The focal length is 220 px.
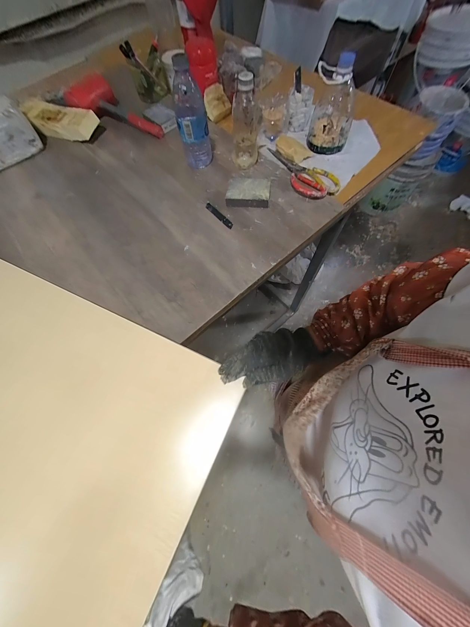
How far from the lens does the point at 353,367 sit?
0.750 ft

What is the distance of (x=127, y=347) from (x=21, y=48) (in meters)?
1.054

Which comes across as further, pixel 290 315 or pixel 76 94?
pixel 290 315

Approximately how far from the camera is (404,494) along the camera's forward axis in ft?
0.541

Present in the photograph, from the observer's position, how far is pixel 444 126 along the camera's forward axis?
101.6 cm

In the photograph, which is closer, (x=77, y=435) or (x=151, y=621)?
(x=151, y=621)

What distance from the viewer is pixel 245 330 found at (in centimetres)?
125.7

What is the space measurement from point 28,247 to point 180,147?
44.6 centimetres

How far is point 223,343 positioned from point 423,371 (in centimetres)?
109.8

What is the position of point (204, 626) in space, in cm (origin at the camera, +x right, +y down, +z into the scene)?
(-3.6, 37.7, 26.3)

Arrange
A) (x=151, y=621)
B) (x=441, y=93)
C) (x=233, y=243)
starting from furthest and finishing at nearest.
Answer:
(x=441, y=93) → (x=233, y=243) → (x=151, y=621)

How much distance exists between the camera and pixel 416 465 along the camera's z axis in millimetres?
165

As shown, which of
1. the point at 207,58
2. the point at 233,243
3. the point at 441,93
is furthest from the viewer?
the point at 441,93

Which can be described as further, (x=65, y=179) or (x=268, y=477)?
(x=268, y=477)

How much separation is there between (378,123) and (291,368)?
723 mm

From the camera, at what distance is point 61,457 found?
0.568m

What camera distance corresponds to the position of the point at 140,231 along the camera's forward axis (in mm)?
502

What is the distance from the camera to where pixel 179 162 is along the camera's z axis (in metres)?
0.579

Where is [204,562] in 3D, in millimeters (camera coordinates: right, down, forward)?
(-126, 1036, 908)

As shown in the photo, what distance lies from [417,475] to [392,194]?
1676 mm

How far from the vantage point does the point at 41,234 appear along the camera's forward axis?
0.509 meters

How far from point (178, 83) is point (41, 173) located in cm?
44.3

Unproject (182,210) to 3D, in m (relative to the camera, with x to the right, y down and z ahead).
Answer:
(-0.126, -0.247, 0.523)
